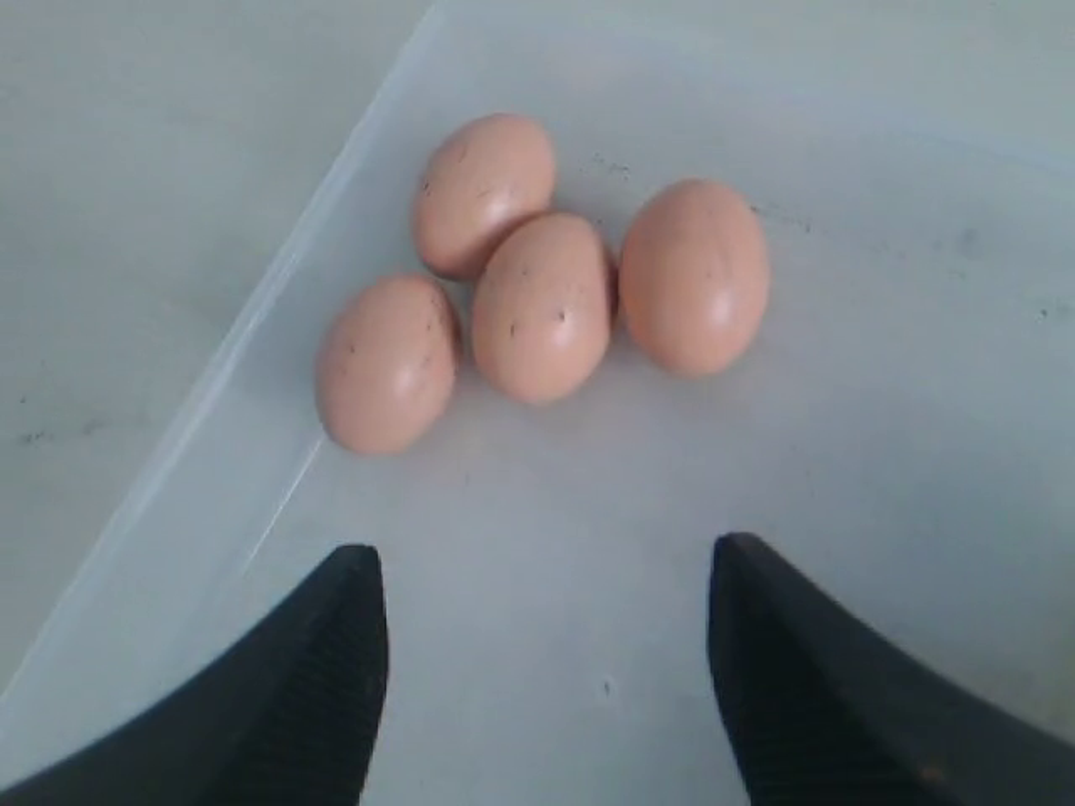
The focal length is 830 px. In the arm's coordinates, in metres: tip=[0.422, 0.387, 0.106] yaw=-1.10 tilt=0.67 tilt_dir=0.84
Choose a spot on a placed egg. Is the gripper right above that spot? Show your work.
Placed egg: pixel (491, 175)
Going straight down, the gripper lands at: (648, 602)
Error right in the image ≈ -0.040 m
Error up in the image ≈ 0.121 m
Image right, in the arm's axes = (cos(yaw), sin(yaw)) = (cos(-1.10), sin(-1.10)) = (0.454, -0.891)
Image up, in the arm's axes = (-sin(yaw), cos(yaw)) = (0.891, 0.454)
Move = error right × image right + error up × image up = -0.040 × (0.454, -0.891) + 0.121 × (0.891, 0.454) = (0.090, 0.091) m
New position = tip + move = (0.422, 0.387) + (0.090, 0.091) = (0.512, 0.478) m
Distance to move = √(0.090² + 0.091²) = 0.128 m
Lined up (within 0.02 m)? 0.128 ≥ 0.02, so no
